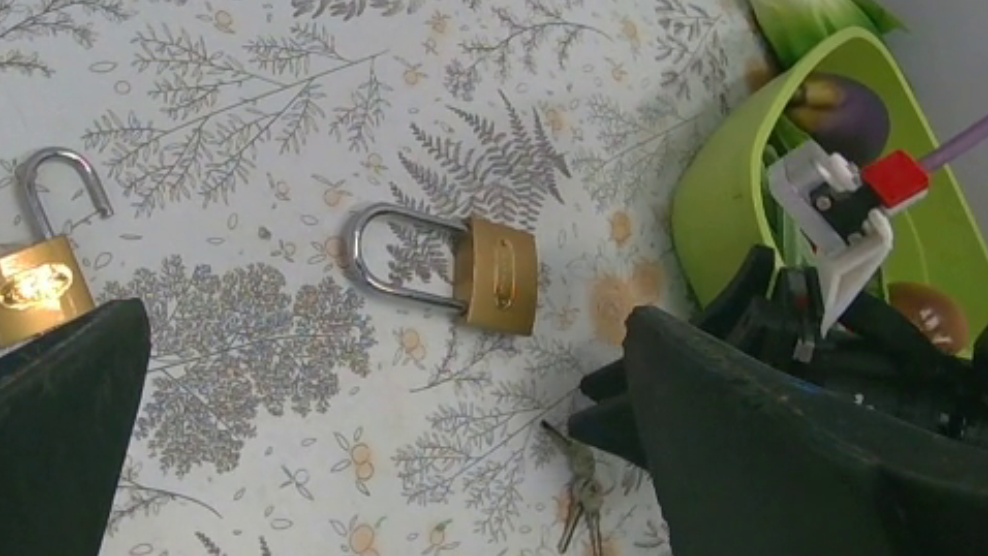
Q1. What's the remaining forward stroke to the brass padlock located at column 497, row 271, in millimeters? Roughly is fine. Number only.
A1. 167

